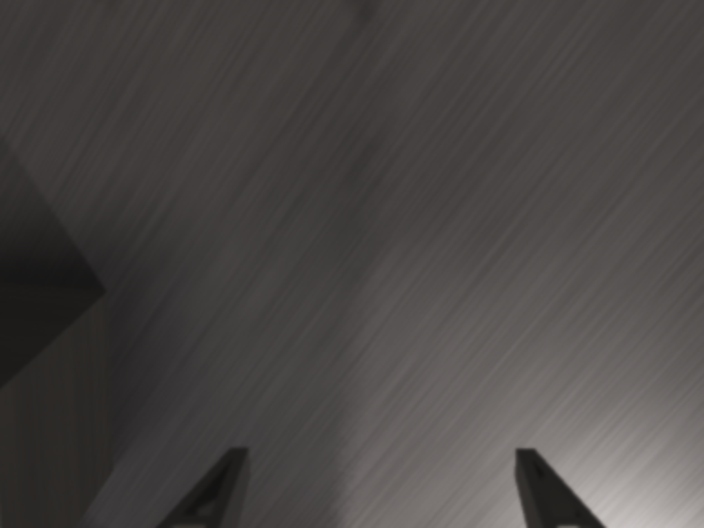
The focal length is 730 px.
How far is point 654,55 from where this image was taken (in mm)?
165

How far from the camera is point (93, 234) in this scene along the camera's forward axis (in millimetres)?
192

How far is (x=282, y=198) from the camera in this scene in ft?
0.605

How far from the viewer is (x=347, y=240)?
187 mm

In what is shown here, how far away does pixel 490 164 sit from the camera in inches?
6.96

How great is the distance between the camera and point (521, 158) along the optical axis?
176 mm

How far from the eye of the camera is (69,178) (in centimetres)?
18.8

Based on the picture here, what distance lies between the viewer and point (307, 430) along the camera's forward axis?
207 mm

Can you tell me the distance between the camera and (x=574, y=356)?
7.56 inches
